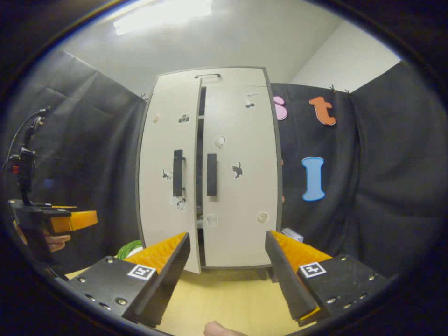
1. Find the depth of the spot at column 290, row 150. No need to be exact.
roughly 89 cm
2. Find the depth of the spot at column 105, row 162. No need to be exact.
roughly 88 cm
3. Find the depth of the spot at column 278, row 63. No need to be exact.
roughly 157 cm
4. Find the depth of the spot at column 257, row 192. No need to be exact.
roughly 47 cm
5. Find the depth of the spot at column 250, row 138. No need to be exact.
roughly 48 cm
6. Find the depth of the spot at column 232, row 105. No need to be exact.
roughly 50 cm
